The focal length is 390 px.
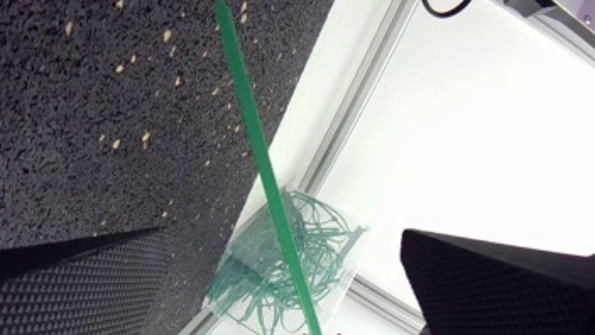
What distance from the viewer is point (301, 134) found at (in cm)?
56.4

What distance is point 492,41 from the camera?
599mm

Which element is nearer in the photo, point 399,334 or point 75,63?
point 75,63

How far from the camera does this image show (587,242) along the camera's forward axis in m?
0.646

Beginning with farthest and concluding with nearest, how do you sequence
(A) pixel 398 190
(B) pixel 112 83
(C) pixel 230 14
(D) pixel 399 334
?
(D) pixel 399 334 → (A) pixel 398 190 → (C) pixel 230 14 → (B) pixel 112 83

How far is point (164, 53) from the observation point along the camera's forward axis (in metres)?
0.162

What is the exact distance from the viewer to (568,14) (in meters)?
0.204

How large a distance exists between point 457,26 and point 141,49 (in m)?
0.623

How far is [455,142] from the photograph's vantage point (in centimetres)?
70.4

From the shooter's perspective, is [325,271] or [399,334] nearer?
[325,271]

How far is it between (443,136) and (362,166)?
18.5 cm

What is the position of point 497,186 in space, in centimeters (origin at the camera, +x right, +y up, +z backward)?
(40.1, -4.5, -69.8)

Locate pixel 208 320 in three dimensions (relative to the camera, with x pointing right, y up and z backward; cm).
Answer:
(-16.4, -29.0, -67.1)

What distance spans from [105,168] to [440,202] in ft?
2.339

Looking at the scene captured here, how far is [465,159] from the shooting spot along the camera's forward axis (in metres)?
0.707

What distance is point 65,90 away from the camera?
11.9 cm

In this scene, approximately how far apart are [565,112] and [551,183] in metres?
0.146

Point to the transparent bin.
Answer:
(256, 269)
